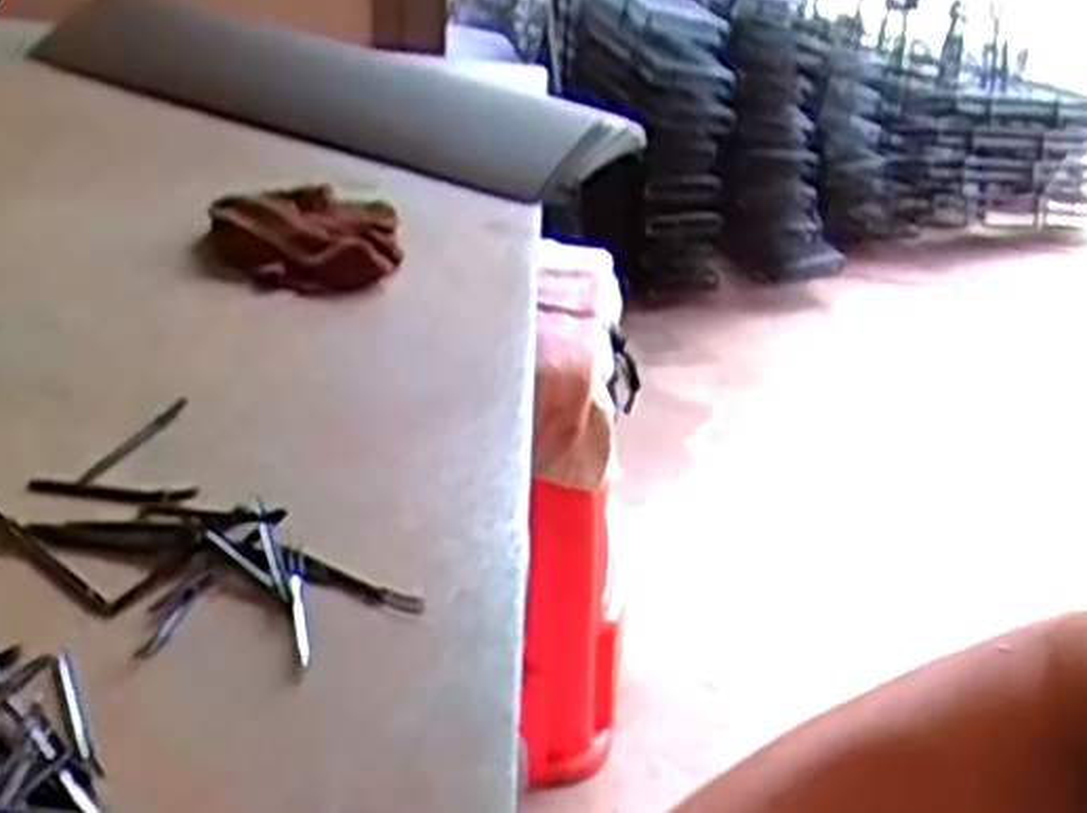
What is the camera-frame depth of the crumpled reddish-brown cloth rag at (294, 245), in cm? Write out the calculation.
Opposite edges: (209, 245), (398, 235)
Actual span parallel to the image plane ≈ 14.6 cm
Span in pixels = √((398 − 209)² + (245 − 235)²) = 189 px
Focal length ≈ 1270 px
Distance from the camera = focal length × actual span ÷ span in pixels = 1270 × 14.6 ÷ 189 = 98.1 cm
